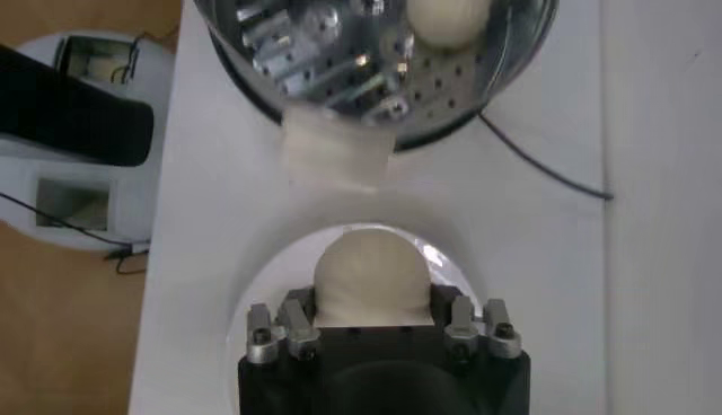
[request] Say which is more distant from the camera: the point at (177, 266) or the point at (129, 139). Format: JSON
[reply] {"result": "point at (129, 139)"}
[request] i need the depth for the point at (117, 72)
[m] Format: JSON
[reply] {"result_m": 1.054}
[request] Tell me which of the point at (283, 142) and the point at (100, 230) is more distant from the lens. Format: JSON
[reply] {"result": "point at (100, 230)"}
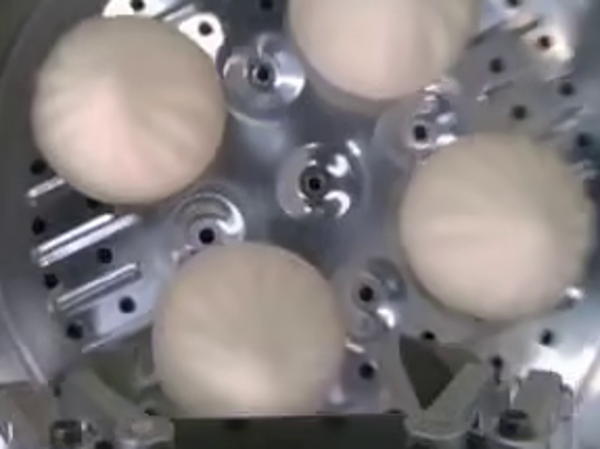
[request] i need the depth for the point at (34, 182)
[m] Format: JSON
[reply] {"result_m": 0.286}
